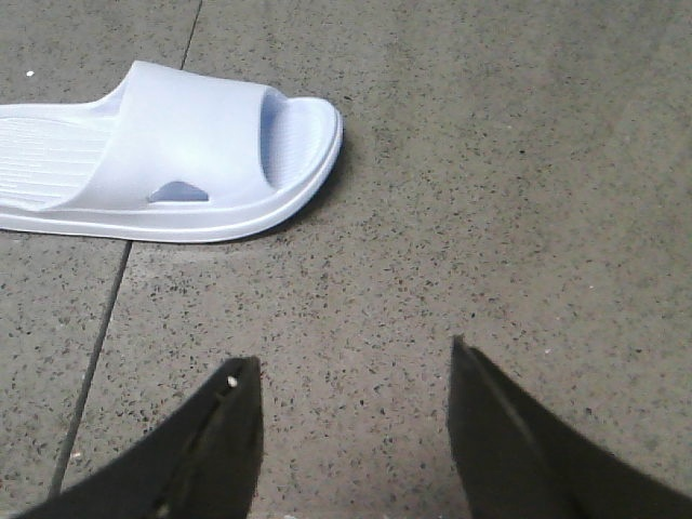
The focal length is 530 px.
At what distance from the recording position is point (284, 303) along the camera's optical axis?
0.279 m

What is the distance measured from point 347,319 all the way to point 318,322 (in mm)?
15

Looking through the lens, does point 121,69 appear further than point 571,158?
Yes

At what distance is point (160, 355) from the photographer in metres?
0.261

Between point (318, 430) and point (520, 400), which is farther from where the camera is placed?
point (318, 430)

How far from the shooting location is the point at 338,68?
1.331 ft

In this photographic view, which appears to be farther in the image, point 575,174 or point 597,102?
point 597,102

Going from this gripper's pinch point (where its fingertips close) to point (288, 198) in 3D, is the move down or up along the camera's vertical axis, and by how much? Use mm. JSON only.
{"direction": "up", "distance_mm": 59}

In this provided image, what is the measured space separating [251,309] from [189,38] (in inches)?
10.34

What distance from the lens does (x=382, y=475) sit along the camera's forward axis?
22.7cm

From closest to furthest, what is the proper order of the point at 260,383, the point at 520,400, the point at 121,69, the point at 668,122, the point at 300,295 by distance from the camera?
the point at 520,400 < the point at 260,383 < the point at 300,295 < the point at 668,122 < the point at 121,69

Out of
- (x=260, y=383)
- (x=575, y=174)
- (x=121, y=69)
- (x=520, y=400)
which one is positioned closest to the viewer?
(x=520, y=400)

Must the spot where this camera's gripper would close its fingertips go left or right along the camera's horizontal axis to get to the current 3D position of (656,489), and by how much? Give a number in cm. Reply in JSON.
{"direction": "right", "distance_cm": 3.5}

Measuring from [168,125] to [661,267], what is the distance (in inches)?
10.94

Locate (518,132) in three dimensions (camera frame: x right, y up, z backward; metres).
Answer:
(0.119, 0.077, -0.362)

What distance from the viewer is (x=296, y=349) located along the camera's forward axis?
0.263 meters

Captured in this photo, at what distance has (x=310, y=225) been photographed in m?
0.312

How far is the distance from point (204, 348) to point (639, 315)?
221 millimetres

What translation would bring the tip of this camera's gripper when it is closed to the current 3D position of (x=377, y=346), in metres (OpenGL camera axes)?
(0.015, -0.017, -0.147)

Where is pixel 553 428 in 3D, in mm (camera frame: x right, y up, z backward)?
(32, -27, -81)

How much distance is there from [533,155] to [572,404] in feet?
0.550

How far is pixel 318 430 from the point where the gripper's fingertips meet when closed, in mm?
133

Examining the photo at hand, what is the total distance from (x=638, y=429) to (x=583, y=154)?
0.181m

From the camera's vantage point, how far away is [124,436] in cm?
23.7

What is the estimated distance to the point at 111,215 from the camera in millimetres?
290

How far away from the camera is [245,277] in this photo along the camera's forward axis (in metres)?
0.290

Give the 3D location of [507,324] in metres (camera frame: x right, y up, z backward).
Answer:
(0.084, -0.040, -0.272)
